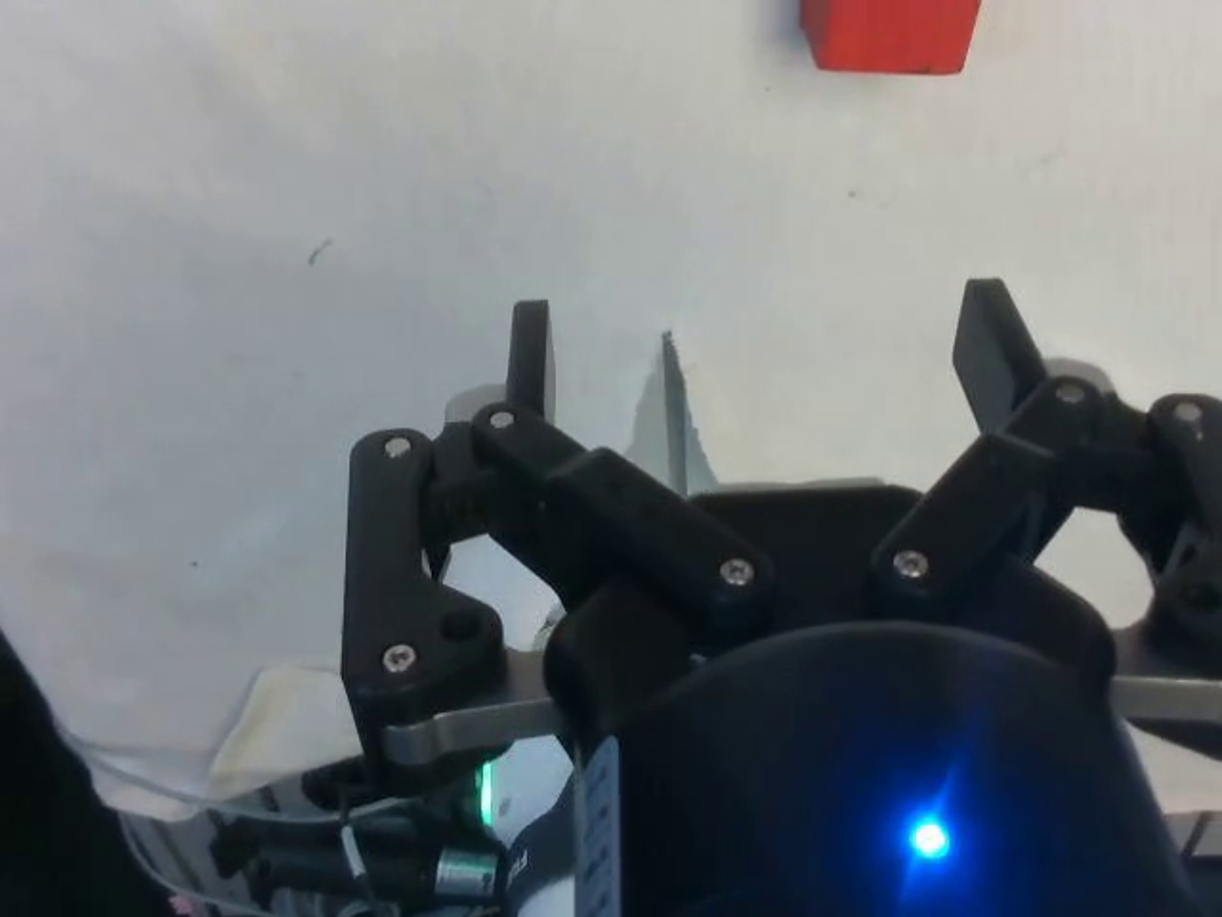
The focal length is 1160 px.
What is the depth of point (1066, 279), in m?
0.514
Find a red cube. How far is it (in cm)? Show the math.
Pixel: (871, 37)
Edges: (808, 37), (970, 37)
Size in the image = 970 - 808 = 162 px
Physical size ≈ 5.3 cm
Distance from the camera = focal length · physical size / size in the image = 1160 · 5.3 / 162 = 38.0 cm
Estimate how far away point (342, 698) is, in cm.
68.8
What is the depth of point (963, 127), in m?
0.465
